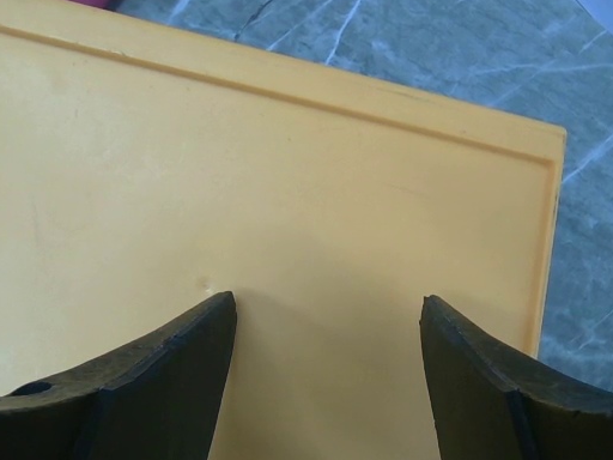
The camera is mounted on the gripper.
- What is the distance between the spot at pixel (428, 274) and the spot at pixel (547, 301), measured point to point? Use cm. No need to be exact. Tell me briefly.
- About 20 cm, straight-line.
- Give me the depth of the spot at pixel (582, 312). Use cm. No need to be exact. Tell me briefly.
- Somewhere near 32 cm.
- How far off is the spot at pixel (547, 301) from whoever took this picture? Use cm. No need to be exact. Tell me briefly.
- Roughly 31 cm.
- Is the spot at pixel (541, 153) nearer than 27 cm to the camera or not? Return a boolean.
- true
